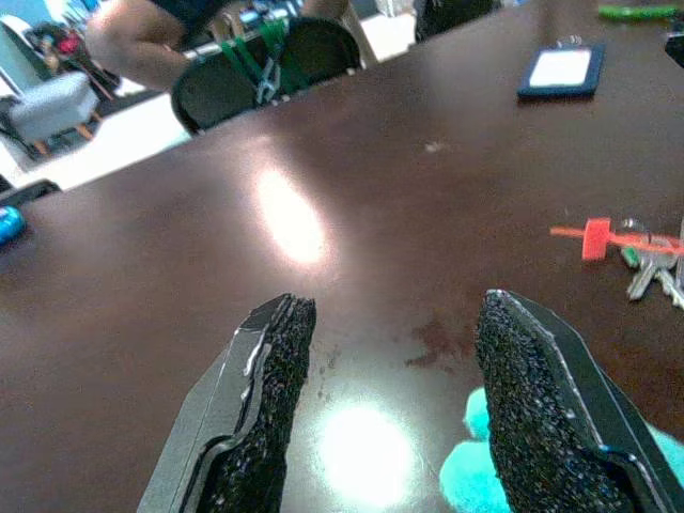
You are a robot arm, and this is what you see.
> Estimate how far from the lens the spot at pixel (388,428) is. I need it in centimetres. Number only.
22.5
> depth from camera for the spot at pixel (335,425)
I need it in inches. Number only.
9.2
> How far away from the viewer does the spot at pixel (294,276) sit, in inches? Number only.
12.6
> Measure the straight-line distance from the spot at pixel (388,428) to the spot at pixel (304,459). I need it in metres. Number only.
0.046
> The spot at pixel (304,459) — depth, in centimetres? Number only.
22.4
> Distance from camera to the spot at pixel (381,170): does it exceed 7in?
Yep
